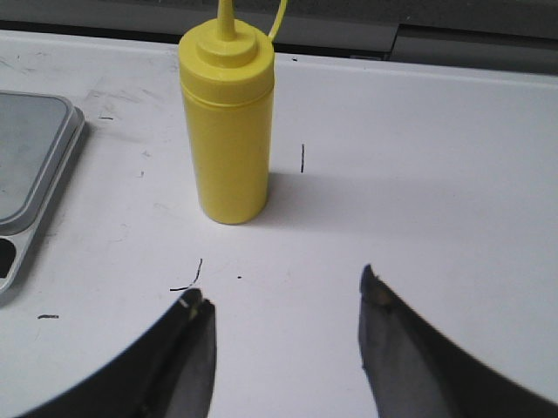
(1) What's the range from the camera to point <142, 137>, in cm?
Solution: 43.7
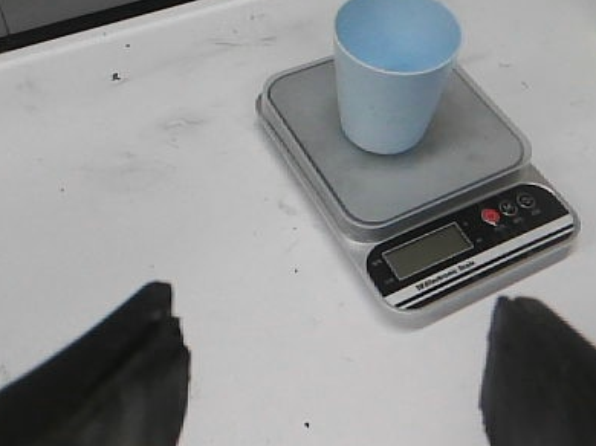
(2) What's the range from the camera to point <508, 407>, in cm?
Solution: 11.0
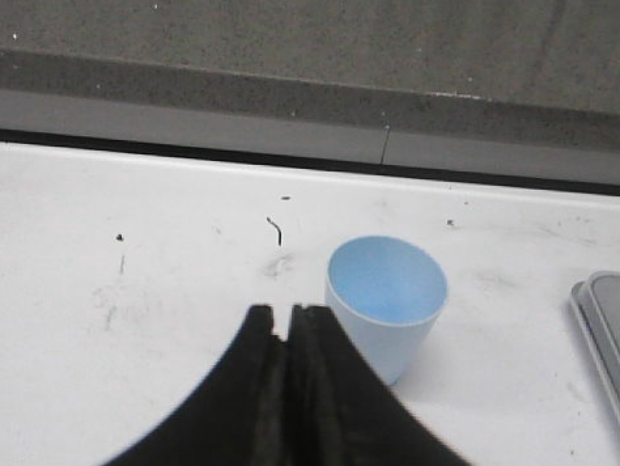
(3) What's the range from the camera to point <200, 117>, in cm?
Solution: 56.2
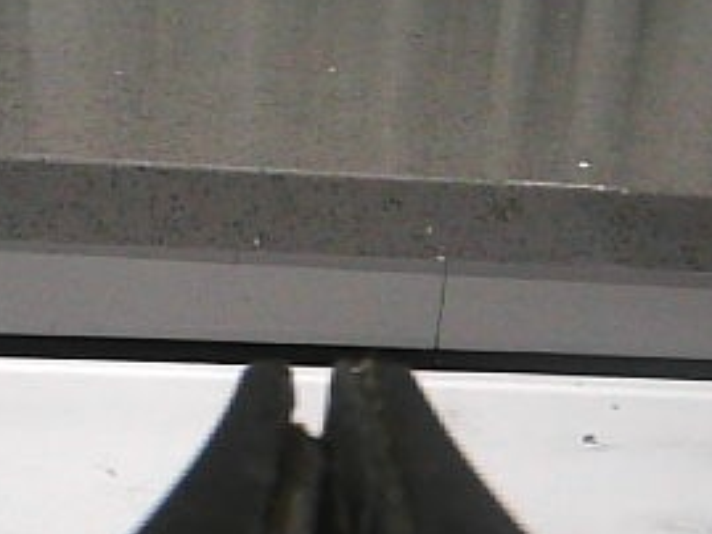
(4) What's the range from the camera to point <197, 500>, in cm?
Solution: 9.5
